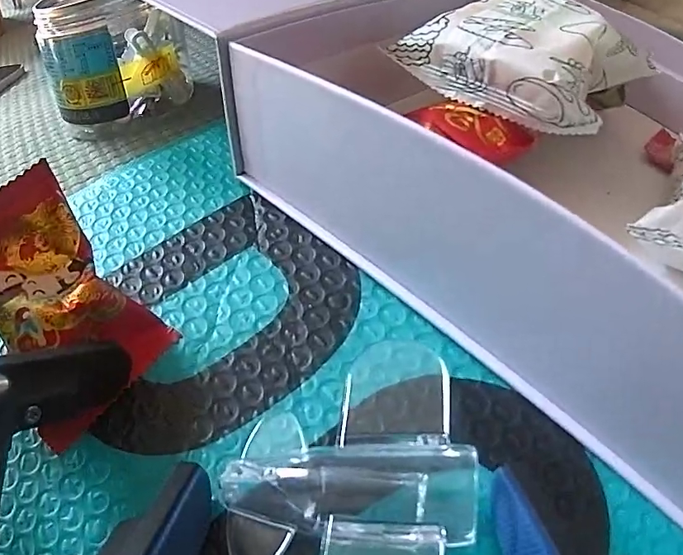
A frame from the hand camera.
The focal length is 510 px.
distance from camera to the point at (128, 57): 8.6 inches
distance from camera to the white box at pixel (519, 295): 4.7 inches
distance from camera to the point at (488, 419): 5.1 inches
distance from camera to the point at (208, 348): 5.8 inches
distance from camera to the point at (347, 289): 6.4 inches
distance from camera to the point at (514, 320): 5.0 inches
